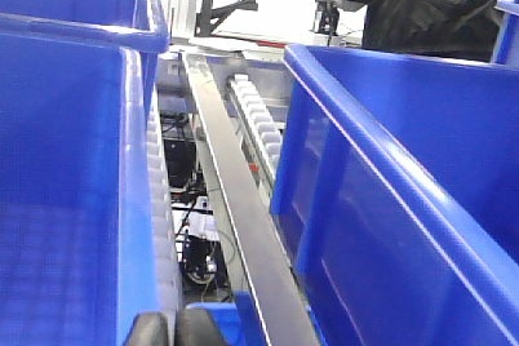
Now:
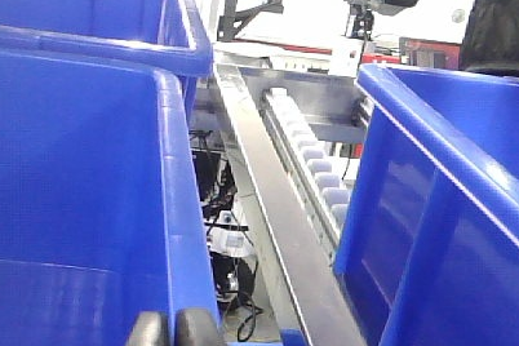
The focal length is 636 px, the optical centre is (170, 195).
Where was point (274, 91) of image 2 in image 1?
[237, 76]
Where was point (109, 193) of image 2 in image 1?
[84, 147]
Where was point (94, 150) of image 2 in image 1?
[73, 112]
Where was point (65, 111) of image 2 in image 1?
[48, 80]
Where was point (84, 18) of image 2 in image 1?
[66, 11]
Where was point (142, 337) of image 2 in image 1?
on the gripper
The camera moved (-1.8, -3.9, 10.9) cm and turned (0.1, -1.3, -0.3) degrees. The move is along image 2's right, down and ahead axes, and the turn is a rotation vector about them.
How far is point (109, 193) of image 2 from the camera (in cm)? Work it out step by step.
In image 1: (84, 147)
Lens distortion: small
Without the rotation = (84, 147) rotated by (-0.1, 1.3, 0.3) degrees = (99, 148)
Shift in y = 148 - 193 = -45 px
Pixels from centre = 148 - 195 = -47 px
Depth = (focal length * move down - pixels from centre * move ahead) / shift = (636 * (-3.9) - (-47) * 10.9) / (-45) = (-2480.4 - (-512.3)) / (-45) = -1968.1 / (-45) = 43.7 cm
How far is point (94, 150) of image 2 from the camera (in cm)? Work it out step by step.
In image 1: (73, 112)
Lens distortion: small
Without the rotation = (73, 112) rotated by (-0.1, 1.3, 0.3) degrees = (88, 113)
Shift in y = 113 - 150 = -37 px
Pixels from centre = 113 - 195 = -82 px
Depth = (focal length * move down - pixels from centre * move ahead) / shift = (636 * (-3.9) - (-82) * 10.9) / (-37) = (-2480.4 - (-893.8)) / (-37) = -1586.6 / (-37) = 42.9 cm
